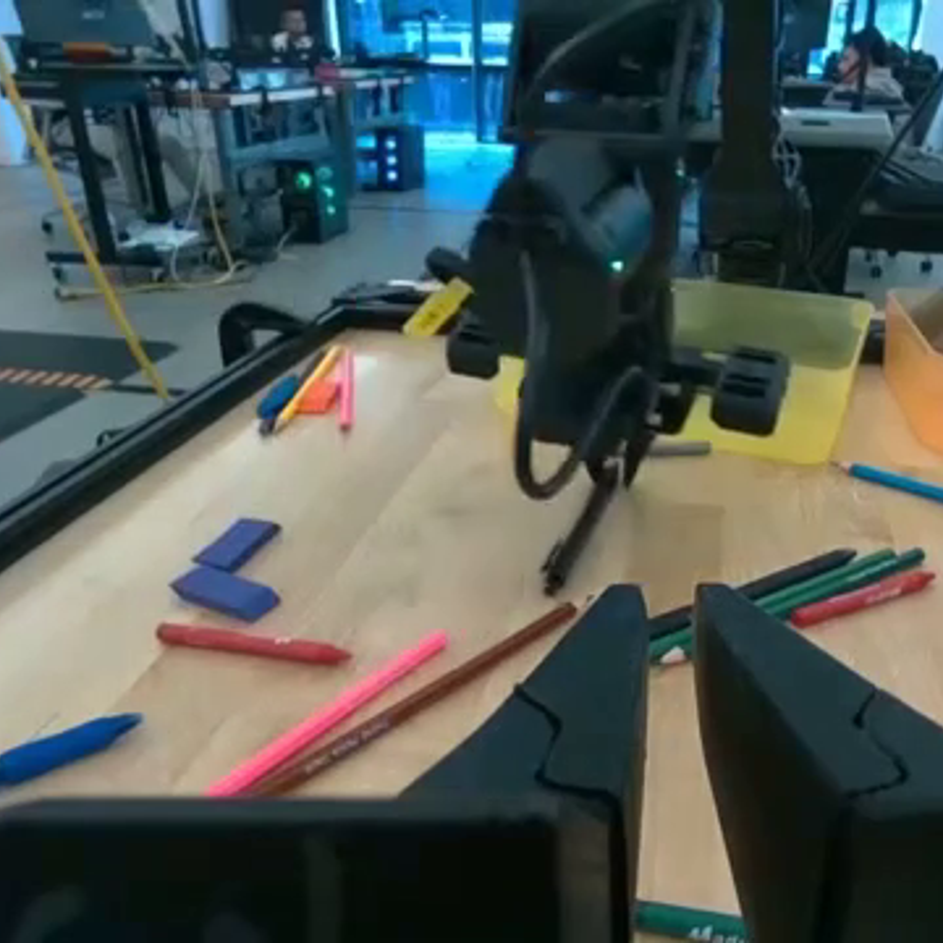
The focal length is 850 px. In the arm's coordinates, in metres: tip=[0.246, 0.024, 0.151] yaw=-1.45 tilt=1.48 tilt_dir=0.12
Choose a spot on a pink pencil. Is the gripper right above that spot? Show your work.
Pink pencil: at (276, 755)
Spot straight below the gripper: below the picture
Error right in the picture ≈ -0.121 m
Error up in the picture ≈ 0.143 m
Picture right, in the arm's axes = (cos(yaw), sin(yaw)) = (cos(-1.45), sin(-1.45)) = (0.121, -0.993)
Picture up, in the arm's axes = (-sin(yaw), cos(yaw)) = (0.993, 0.121)
Move = error right · picture right + error up · picture up = -0.121 · (0.121, -0.993) + 0.143 · (0.993, 0.121) = (0.127, 0.137) m
Target = tip + move = (0.246, 0.024) + (0.127, 0.137) = (0.373, 0.161) m
Length of the move = √(0.127² + 0.137²) = 0.187 m
Lined up (within 0.02 m)? 0.187 ≥ 0.02, so no
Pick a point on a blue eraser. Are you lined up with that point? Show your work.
Blue eraser: at (216, 590)
Spot straight below the gripper: below the picture
Error right in the picture ≈ -0.184 m
Error up in the picture ≈ 0.245 m
Picture right, in the arm's axes = (cos(yaw), sin(yaw)) = (cos(-1.45), sin(-1.45)) = (0.121, -0.993)
Picture up, in the arm's axes = (-sin(yaw), cos(yaw)) = (0.993, 0.121)
Move = error right · picture right + error up · picture up = -0.184 · (0.121, -0.993) + 0.245 · (0.993, 0.121) = (0.221, 0.212) m
Target = tip + move = (0.246, 0.024) + (0.221, 0.212) = (0.467, 0.236) m
Length of the move = √(0.221² + 0.212²) = 0.306 m
Lined up (within 0.02 m)? 0.306 ≥ 0.02, so no
